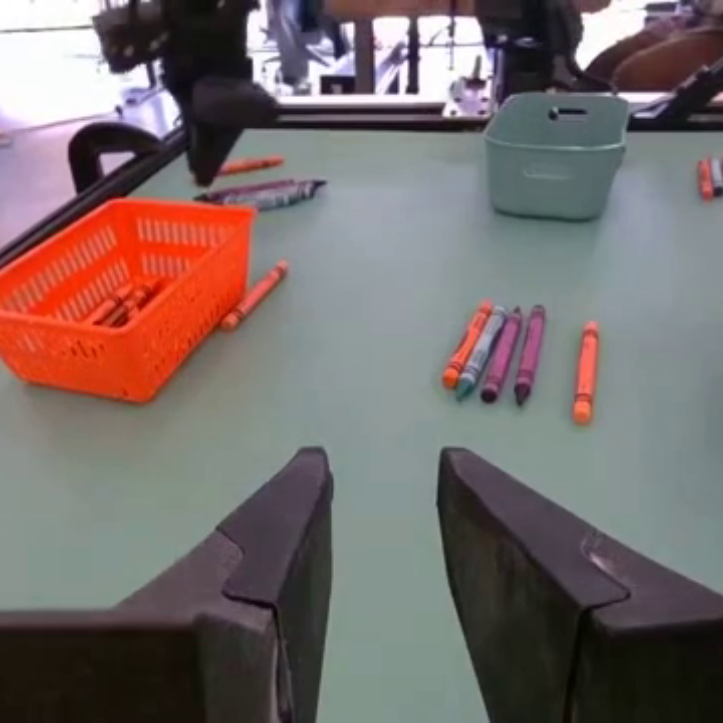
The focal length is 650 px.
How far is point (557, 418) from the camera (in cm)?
31.1
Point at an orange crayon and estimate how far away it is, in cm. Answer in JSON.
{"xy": [462, 352], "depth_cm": 34.9}
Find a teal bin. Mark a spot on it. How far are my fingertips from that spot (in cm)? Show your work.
Where the fingertips would meet: at (384, 482), depth ≈ 11.0 cm
Teal bin: at (551, 157), depth ≈ 47.1 cm
Ahead = object depth - fingertip depth = 47.1 - 11.0 = 36.1 cm
Right of the fingertips ≈ 15.5 cm
Down from the fingertips ≈ -17.2 cm
Distance = √(ahead² + right² + down²) = √(36.1² + 15.5² + (-17.2)²) = 42.9 cm
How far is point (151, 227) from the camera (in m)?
0.44
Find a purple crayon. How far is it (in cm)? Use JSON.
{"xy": [503, 354], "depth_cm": 34.9}
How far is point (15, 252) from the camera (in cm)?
48.1
